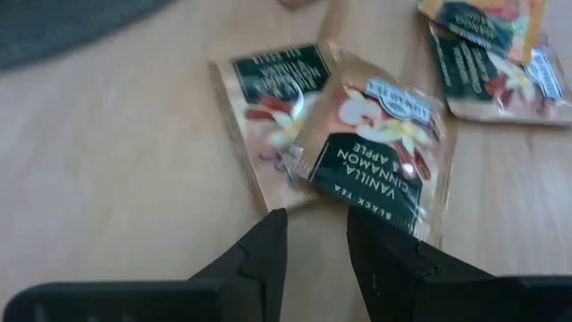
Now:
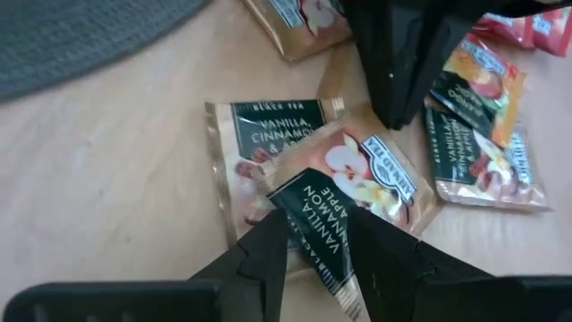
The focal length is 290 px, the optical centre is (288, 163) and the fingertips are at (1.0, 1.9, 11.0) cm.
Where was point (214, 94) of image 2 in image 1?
[218, 49]
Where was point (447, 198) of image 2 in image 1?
[461, 115]
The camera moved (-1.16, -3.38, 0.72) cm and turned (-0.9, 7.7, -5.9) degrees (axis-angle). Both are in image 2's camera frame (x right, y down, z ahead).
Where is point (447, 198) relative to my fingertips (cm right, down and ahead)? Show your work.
Match in image 1: (461, 115)
Lens distortion: small
Corrected for the turn = (461, 115) rotated by (0.9, -7.7, 5.9) degrees = (416, 129)
Shift in y = 129 − 198 = -69 px
Pixels from centre = 129 − 163 = -34 px
Depth = (focal length × move down − pixels from centre × move ahead) / shift = (290 × (-3.38) − (-34) × 0.72) / (-69) = (-980.2 − (-24.48)) / (-69) = -955.72 / (-69) = 13.9 cm
Right of the camera = (x − centre x) × depth / focal length = (447 − 288) × 13.9 / 290 = 7.6 cm
Down from the camera = (y − centre y) × depth / focal length = (198 − 163) × 13.9 / 290 = 1.7 cm
From the fingertips = (right, down, depth) − fingertips = (7.6, 1.7, 13.9) − (1.0, 1.9, 11.0) = (6.6, -0.2, 2.9) cm
Would closing now pinch that exact spot? no
